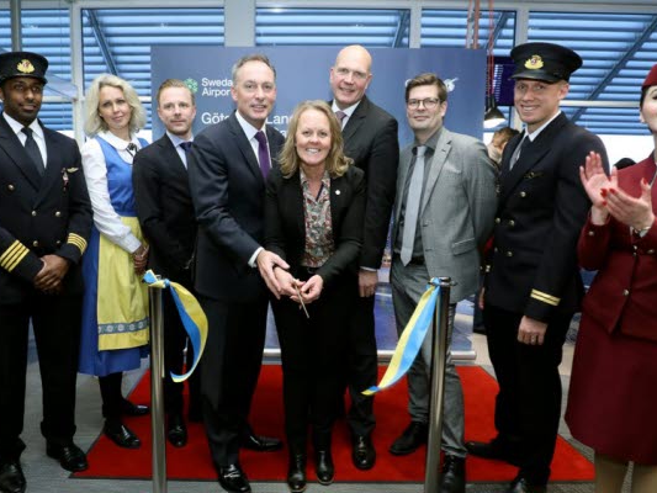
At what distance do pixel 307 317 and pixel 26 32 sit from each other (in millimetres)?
6758

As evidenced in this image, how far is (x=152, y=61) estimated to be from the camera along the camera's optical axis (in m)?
4.10

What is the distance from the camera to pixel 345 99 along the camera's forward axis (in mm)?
2580

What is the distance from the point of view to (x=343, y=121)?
2610mm

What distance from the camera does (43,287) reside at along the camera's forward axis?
7.53 ft

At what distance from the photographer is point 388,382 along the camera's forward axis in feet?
5.53

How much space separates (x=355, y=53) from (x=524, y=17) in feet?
18.5

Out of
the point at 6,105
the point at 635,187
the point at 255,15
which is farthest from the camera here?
the point at 255,15

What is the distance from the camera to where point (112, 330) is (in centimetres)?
279

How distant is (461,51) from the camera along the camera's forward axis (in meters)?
4.32

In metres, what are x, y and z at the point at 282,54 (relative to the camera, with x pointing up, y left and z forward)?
(1.43, 0.35, 4.22)

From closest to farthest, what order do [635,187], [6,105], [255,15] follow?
[635,187] → [6,105] → [255,15]

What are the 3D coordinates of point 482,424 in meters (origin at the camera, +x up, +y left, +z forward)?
(-1.02, -0.87, 3.33)

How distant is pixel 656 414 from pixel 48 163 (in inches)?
96.7

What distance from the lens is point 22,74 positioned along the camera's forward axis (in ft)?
7.35

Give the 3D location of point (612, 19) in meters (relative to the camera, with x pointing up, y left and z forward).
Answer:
(2.95, -3.65, 7.70)

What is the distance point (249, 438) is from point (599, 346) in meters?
1.67

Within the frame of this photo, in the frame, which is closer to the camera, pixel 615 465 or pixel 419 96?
pixel 615 465

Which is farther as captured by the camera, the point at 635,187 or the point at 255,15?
the point at 255,15

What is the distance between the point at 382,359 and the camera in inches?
176

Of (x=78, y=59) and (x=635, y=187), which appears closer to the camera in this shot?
(x=635, y=187)

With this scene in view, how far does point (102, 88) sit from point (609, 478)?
2741 mm

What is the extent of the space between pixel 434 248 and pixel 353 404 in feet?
2.89
